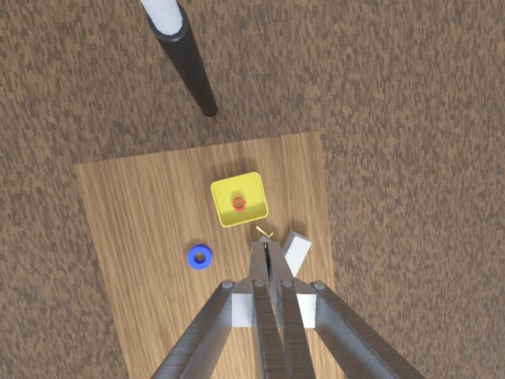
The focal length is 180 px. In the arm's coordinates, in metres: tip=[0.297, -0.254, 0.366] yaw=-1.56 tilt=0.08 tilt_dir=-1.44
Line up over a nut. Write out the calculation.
Nut: pixel (239, 208)
Where the gripper would land: (245, 192)
Offset right in the picture ≈ -0.016 m
Offset up in the picture ≈ -0.038 m
Picture right, in the arm's axes = (cos(yaw), sin(yaw)) = (cos(-1.56), sin(-1.56)) = (0.011, -1.000)
Picture up, in the arm's axes = (-sin(yaw), cos(yaw)) = (1.000, 0.011)
Move = offset right × picture right + offset up × picture up = -0.016 × (0.011, -1.000) + (-0.038) × (1.000, 0.011) = (-0.038, 0.016) m
New position = tip + move = (0.297, -0.254) + (-0.038, 0.016) = (0.259, -0.238) m
Length of the move = √((-0.038)² + 0.016²) = 0.041 m
Lined up before moving (within 0.02 m)? 0.041 ≥ 0.02, so no
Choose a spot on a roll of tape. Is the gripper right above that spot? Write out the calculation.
Roll of tape: pixel (196, 262)
Where the gripper would land: (245, 192)
Offset right in the picture ≈ -0.129 m
Offset up in the picture ≈ -0.186 m
Picture right, in the arm's axes = (cos(yaw), sin(yaw)) = (cos(-1.56), sin(-1.56)) = (0.011, -1.000)
Picture up, in the arm's axes = (-sin(yaw), cos(yaw)) = (1.000, 0.011)
Move = offset right × picture right + offset up × picture up = -0.129 × (0.011, -1.000) + (-0.186) × (1.000, 0.011) = (-0.187, 0.127) m
New position = tip + move = (0.297, -0.254) + (-0.187, 0.127) = (0.110, -0.127) m
Length of the move = √((-0.187)² + 0.127²) = 0.226 m
Lined up (within 0.02 m)? 0.226 ≥ 0.02, so no
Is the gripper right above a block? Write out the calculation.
Block: pixel (296, 250)
Where the gripper would land: (245, 192)
Offset right in the picture ≈ 0.132 m
Offset up in the picture ≈ -0.146 m
Picture right, in the arm's axes = (cos(yaw), sin(yaw)) = (cos(-1.56), sin(-1.56)) = (0.011, -1.000)
Picture up, in the arm's axes = (-sin(yaw), cos(yaw)) = (1.000, 0.011)
Move = offset right × picture right + offset up × picture up = 0.132 × (0.011, -1.000) + (-0.146) × (1.000, 0.011) = (-0.145, -0.134) m
New position = tip + move = (0.297, -0.254) + (-0.145, -0.134) = (0.152, -0.388) m
Length of the move = √((-0.145)² + (-0.134)²) = 0.197 m
Lined up (within 0.02 m)? 0.197 ≥ 0.02, so no
